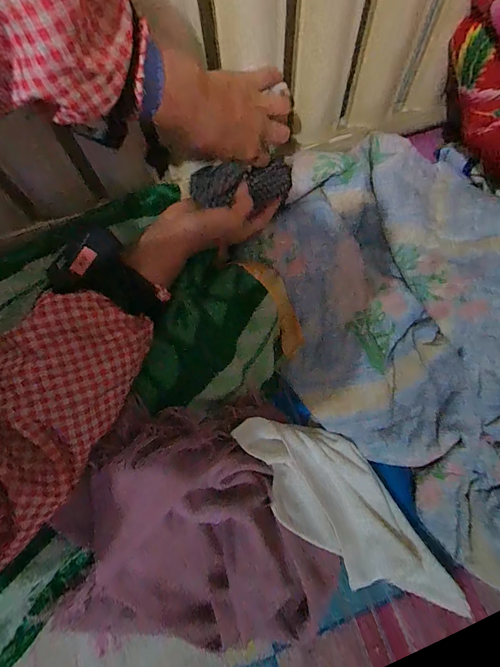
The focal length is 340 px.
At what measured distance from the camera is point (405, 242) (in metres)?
0.404

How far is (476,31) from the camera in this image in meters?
0.356

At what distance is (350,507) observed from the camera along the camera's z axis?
34.6 cm

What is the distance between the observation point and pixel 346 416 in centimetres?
37.1

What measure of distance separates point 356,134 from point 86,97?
1.247 ft

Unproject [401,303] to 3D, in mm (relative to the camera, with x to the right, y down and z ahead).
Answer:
(186, -37, 411)

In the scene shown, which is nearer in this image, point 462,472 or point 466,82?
point 462,472

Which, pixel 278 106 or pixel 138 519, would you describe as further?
pixel 278 106

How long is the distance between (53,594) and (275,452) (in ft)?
0.840

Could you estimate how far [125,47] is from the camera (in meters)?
0.204

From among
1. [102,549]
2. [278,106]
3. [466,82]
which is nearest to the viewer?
[102,549]

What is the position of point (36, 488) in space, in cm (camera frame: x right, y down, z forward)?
(-16.4, 11.9, 26.0)

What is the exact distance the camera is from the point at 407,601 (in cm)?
32.6

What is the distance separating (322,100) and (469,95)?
6.70 inches

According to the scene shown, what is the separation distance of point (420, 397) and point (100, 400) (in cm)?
31.8

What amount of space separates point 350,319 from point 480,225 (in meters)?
0.199

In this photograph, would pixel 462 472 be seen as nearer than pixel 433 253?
Yes

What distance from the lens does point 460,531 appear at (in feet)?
1.066

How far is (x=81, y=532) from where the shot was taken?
308 millimetres

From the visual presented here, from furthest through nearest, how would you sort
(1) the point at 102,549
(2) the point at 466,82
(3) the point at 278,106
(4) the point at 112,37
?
(2) the point at 466,82
(3) the point at 278,106
(1) the point at 102,549
(4) the point at 112,37

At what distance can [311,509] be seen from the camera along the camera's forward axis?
33.7 cm

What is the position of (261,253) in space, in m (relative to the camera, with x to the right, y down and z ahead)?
(0.014, -0.099, 0.412)

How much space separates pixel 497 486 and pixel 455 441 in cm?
8.0
